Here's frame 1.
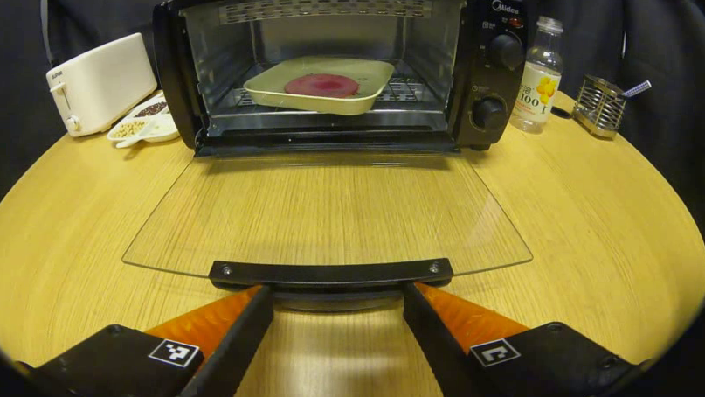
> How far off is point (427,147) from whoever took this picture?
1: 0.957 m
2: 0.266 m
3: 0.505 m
2
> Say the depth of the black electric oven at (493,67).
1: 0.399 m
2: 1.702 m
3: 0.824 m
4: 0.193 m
4
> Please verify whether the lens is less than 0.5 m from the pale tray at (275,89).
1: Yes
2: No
1
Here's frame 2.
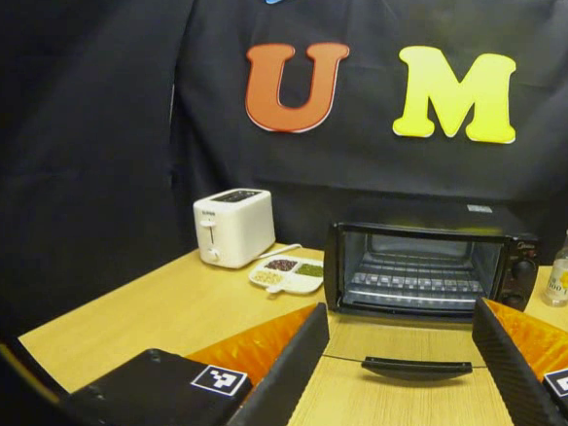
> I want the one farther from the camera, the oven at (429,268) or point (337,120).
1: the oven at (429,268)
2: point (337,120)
2
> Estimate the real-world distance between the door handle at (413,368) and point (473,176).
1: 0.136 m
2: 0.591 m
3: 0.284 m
2
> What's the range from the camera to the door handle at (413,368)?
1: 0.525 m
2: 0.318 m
2
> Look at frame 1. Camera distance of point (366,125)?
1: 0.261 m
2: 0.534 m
1
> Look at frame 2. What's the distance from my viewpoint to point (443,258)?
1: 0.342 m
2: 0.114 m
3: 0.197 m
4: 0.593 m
4
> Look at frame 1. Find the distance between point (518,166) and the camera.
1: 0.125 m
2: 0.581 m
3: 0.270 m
3
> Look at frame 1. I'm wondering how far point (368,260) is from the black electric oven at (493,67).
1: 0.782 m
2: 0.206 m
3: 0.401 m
2
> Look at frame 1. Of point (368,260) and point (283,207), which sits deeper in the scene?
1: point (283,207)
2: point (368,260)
1
